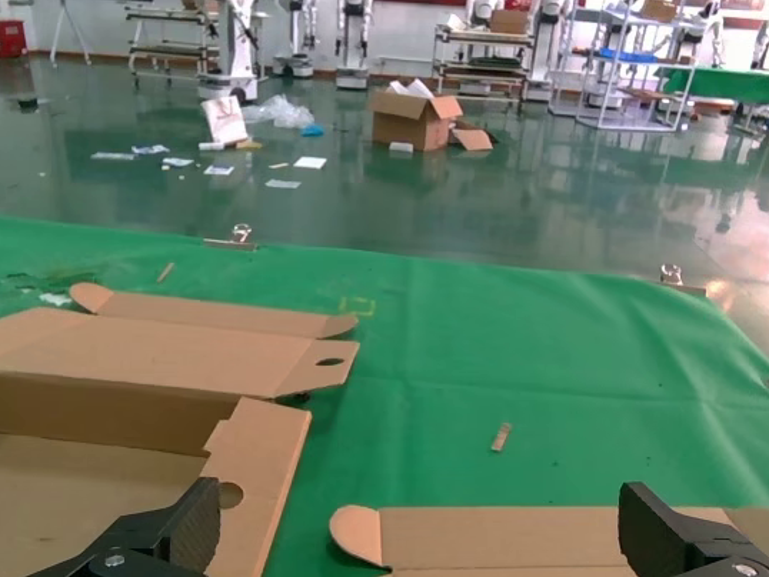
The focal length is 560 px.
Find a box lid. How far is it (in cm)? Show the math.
Position in the image: (99, 300)
Endpoints: (72, 296), (347, 331)
Span in the image = sqrt((347 - 72)^2 + (331 - 296)^2) = 277 px
Actual span ≈ 29.1 cm
Depth = focal length * actual span / span in the image = 560 * 29.1 / 277 = 58.8 cm
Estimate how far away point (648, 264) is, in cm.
272.9
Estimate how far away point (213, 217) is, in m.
2.862
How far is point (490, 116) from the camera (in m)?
5.275
